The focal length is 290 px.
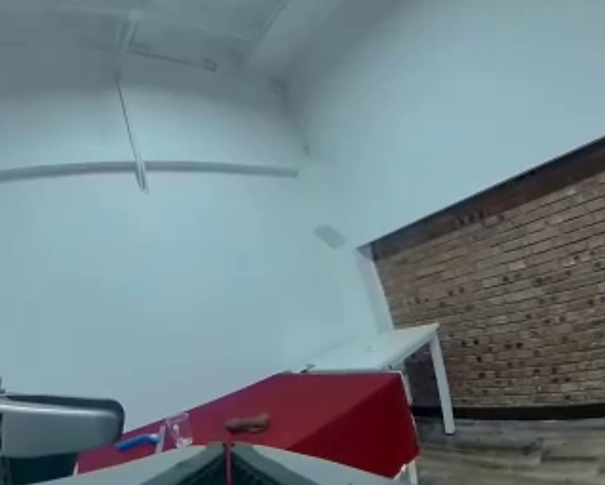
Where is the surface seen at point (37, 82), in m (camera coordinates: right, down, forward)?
(-1.537, -1.108, 1.248)

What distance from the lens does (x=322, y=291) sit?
2065 millimetres

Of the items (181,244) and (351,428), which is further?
(181,244)

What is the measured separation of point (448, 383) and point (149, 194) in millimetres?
2341

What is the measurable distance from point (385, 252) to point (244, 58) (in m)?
2.034

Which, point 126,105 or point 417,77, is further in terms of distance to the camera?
point 417,77

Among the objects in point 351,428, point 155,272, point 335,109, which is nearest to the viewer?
point 351,428

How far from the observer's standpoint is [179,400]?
115.3cm

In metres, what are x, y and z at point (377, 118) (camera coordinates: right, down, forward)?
(0.554, -0.891, 2.097)

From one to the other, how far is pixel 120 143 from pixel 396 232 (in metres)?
1.933

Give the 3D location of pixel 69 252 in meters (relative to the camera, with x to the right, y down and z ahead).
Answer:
(-1.105, 0.000, 1.098)

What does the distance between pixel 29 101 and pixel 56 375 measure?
1.588 metres

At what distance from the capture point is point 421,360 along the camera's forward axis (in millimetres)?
1967

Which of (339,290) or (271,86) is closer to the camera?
(339,290)

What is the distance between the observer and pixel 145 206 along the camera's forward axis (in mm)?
1457

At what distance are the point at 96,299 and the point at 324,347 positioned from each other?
144.5 centimetres

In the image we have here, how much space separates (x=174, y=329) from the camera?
1.287 m

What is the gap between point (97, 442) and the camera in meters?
0.123

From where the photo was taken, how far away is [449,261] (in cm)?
191.8

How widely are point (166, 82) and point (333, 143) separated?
1358mm

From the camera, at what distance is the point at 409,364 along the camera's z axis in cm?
203.3

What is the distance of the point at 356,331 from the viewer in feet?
6.857

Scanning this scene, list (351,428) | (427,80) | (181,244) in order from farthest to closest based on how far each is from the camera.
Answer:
(427,80) > (181,244) > (351,428)
